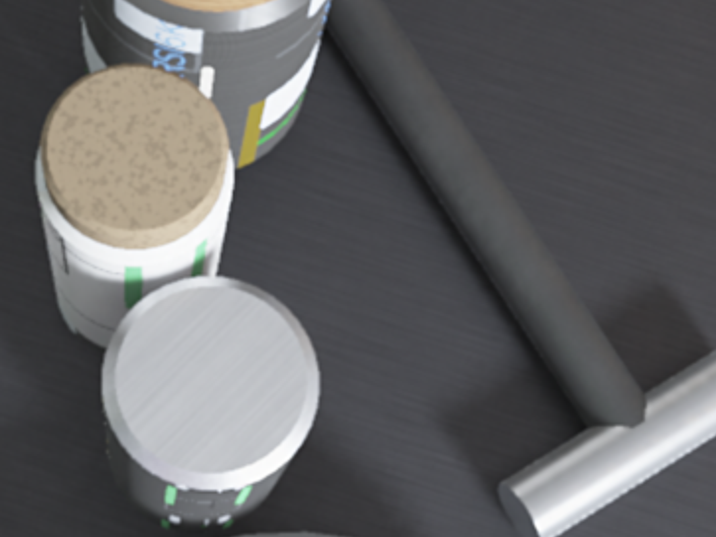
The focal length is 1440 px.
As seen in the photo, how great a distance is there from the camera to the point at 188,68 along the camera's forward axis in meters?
0.476

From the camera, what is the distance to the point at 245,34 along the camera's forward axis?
0.456 meters

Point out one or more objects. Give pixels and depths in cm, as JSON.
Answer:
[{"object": "jar", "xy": [131, 192], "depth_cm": 41.3}, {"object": "hammer", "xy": [539, 295], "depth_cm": 55.8}, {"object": "can", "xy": [206, 401], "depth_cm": 42.7}]

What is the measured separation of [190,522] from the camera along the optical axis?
50.0 cm

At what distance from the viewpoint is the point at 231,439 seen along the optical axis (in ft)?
1.395

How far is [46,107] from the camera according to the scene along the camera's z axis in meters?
0.576

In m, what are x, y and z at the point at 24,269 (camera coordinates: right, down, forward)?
(-0.130, 0.000, 0.555)

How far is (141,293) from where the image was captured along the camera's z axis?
1.500 ft

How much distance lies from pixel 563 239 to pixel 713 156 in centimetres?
7.7

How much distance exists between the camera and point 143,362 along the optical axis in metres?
0.428

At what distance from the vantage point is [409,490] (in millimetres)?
553

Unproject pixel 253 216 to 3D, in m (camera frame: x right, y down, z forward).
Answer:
(-0.042, -0.021, 0.576)
